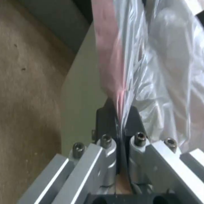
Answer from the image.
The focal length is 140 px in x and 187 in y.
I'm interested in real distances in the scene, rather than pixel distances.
how far away is point <15, 59> from point <26, 69> 4.7 cm
Work out how far point <20, 44> is from the camera's viewpoint. 55.7 cm
Estimate the camera's range to point <26, 69>. 55.2 cm
Tell me how far into the scene point <29, 42> sits, measured from the camera. 59.2 cm
Of the two, point <63, 19> and point <13, 17>, which one is farther back? point <63, 19>
How far into the scene is point <42, 135>, counting from the camera? 54.3 cm
Where along the depth axis is point <15, 59>, counting from the camera? 52.4 cm
